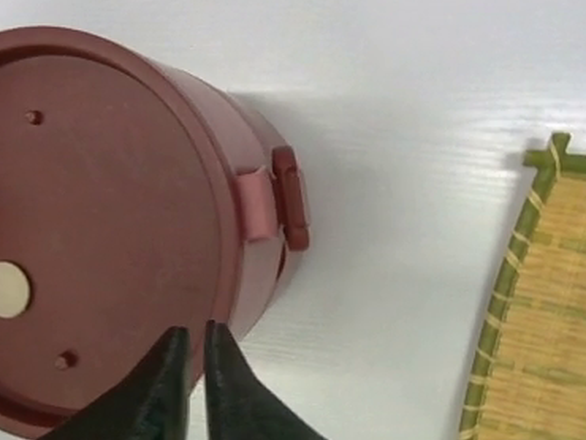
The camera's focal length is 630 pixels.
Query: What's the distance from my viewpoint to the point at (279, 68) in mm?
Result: 355 mm.
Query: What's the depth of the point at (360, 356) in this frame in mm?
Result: 359 mm.
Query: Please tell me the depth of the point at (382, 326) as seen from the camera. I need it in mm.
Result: 356 mm.
